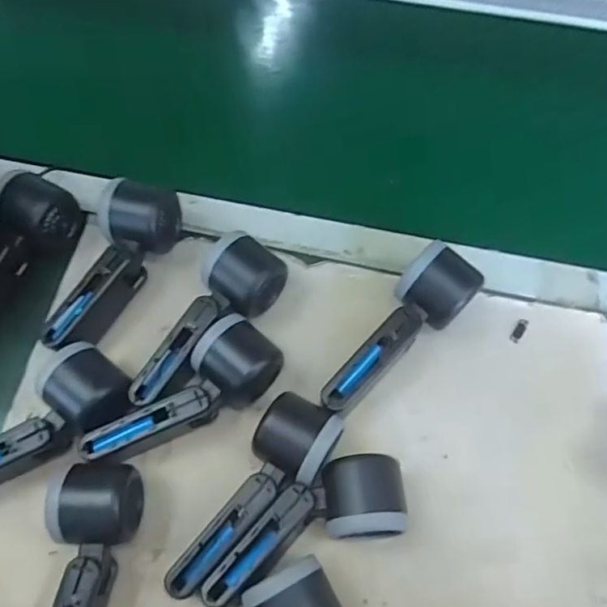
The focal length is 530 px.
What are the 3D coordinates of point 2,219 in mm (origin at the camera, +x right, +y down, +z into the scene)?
(-266, -70, 476)

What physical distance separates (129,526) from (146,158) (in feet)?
1.86

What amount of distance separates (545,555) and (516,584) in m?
0.03

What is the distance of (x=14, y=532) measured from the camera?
1.262ft

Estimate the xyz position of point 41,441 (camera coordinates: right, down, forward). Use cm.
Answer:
(-19.5, 10.4, 37.8)

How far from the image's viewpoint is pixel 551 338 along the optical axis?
45.0cm

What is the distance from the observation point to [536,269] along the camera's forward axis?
0.47m

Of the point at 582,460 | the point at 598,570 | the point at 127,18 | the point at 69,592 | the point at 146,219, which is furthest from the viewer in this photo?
the point at 127,18

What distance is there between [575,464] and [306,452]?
0.21 m

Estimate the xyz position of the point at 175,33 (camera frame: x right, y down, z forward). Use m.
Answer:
(-0.167, -0.342, 0.738)

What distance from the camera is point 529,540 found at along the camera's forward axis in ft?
1.24

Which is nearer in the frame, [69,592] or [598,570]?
[69,592]

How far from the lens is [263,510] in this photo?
35.4 centimetres

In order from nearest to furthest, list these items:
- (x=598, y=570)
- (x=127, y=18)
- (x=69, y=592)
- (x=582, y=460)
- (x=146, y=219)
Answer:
(x=69, y=592), (x=598, y=570), (x=582, y=460), (x=146, y=219), (x=127, y=18)

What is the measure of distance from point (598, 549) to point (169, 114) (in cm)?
72.5

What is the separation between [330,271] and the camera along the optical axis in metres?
0.48

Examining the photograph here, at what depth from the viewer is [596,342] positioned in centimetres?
44.7

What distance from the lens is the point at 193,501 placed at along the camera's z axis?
0.39 m

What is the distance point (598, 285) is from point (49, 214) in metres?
0.48

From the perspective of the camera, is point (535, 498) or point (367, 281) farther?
point (367, 281)

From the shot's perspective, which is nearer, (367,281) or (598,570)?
(598,570)

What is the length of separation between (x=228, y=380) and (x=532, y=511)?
253mm

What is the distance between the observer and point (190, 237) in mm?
494
